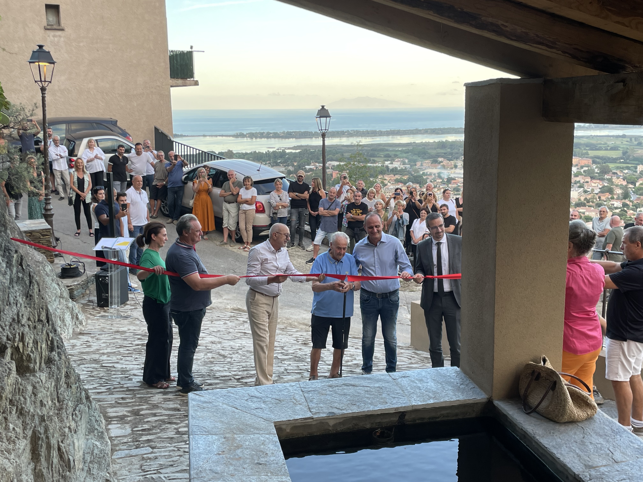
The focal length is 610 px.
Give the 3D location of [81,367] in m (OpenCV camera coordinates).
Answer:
(-2.95, 1.56, 7.52)

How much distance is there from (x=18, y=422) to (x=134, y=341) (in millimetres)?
5439

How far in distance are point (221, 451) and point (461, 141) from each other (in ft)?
154

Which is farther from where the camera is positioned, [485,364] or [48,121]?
[48,121]

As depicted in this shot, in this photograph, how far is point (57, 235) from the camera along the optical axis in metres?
14.5

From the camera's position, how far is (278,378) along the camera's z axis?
767cm

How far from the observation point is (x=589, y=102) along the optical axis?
410cm

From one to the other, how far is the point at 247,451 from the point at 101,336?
5787 millimetres

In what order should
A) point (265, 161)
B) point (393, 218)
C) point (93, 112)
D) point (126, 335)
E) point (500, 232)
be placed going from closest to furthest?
1. point (500, 232)
2. point (126, 335)
3. point (393, 218)
4. point (93, 112)
5. point (265, 161)

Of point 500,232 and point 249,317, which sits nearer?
point 500,232

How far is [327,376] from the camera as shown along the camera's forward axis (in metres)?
7.86

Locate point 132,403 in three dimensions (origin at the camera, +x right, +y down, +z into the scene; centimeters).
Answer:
(-197, 170, 640)

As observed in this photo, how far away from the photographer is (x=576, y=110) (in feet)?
13.9

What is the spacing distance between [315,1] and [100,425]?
3.81m

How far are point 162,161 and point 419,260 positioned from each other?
1075cm

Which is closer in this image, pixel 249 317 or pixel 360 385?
pixel 360 385

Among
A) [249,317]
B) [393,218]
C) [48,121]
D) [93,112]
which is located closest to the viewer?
[249,317]

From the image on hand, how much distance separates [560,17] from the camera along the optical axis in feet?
12.7

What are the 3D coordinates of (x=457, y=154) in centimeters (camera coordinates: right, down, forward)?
(1007, -640, 4556)

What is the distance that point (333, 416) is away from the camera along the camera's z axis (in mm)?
4531

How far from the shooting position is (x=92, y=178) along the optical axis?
15.3 metres

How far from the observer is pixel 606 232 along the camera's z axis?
13125 mm

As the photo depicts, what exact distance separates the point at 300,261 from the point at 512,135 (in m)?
10.5
